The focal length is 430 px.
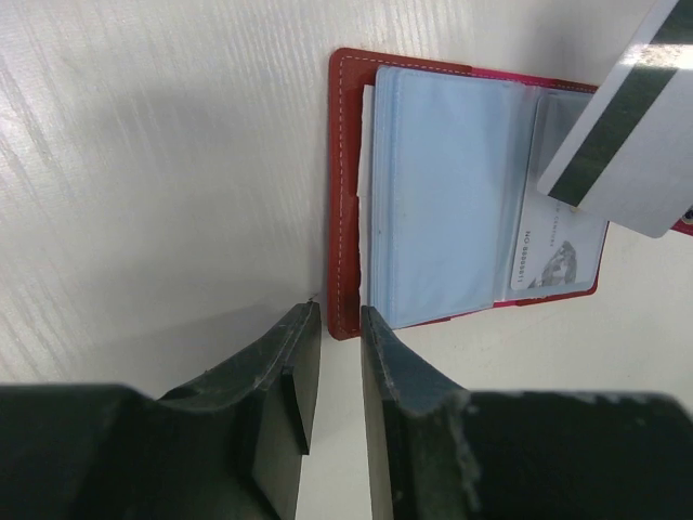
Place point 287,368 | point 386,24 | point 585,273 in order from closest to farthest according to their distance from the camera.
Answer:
point 287,368 → point 386,24 → point 585,273

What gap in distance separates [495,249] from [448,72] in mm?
76

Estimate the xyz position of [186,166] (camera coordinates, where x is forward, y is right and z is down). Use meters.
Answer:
(0.134, -0.048, -0.031)

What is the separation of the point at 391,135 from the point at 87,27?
0.096 meters

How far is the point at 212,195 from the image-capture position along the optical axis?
5.52 inches

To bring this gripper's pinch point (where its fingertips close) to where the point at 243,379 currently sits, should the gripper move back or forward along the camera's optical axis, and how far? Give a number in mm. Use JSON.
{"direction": "back", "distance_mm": 68}

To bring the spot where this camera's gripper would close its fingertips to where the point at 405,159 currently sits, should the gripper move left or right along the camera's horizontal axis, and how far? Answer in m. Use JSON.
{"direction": "right", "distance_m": 0.029}

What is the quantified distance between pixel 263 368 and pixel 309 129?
0.090 m

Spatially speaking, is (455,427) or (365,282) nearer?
(455,427)

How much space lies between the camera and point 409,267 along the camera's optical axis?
0.168 m

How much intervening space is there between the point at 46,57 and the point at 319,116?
0.079m

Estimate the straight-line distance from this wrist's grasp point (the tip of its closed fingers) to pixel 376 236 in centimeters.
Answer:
3.4

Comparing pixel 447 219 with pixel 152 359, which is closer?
pixel 152 359

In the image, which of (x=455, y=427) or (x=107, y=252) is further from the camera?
(x=107, y=252)

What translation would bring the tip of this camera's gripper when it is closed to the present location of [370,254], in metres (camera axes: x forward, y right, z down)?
(0.013, 0.016, -0.021)

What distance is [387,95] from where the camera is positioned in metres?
0.148

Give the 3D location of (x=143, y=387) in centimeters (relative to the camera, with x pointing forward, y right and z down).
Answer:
(14.8, -6.8, 4.2)

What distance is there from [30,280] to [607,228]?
261 millimetres

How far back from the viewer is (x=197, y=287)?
146 mm

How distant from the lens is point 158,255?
0.138m

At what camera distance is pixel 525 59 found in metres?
0.176

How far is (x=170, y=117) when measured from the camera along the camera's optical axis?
0.129m

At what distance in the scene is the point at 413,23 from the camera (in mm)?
152

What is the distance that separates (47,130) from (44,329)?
0.195 feet

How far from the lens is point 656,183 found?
14.6 centimetres

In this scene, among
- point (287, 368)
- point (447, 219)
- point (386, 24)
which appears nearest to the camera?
point (287, 368)

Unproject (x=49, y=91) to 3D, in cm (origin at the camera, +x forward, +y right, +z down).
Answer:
(11.6, -7.9, -4.7)
